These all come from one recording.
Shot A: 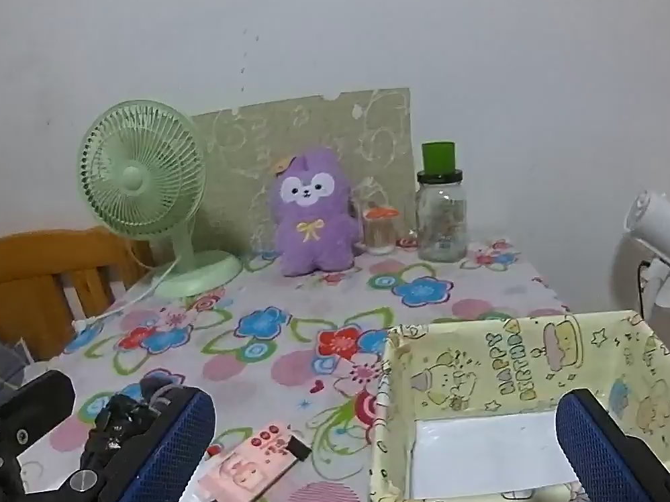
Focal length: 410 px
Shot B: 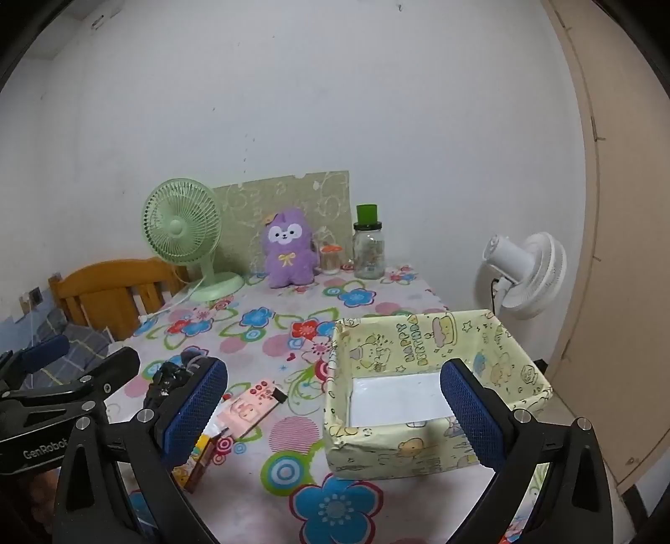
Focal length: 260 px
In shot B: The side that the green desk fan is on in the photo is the left.
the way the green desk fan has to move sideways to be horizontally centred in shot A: right.
